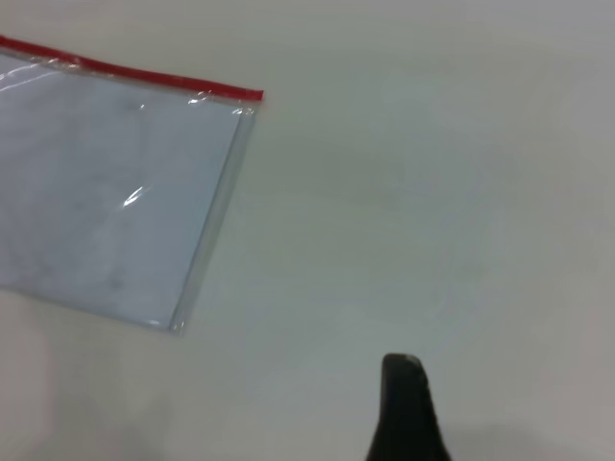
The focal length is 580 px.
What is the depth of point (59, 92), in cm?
59.3
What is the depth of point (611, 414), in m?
0.442
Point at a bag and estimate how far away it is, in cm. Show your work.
Pixel: (106, 192)
Opposite edges: (80, 310), (131, 68)
Size in the image = sqrt((131 - 80)^2 + (310 - 68)^2) = 247 px
Actual size: about 24.7 cm
Distance from the camera = focal length * actual size / size in the image = 580 * 24.7 / 247 = 58.0 cm
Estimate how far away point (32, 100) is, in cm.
59.3
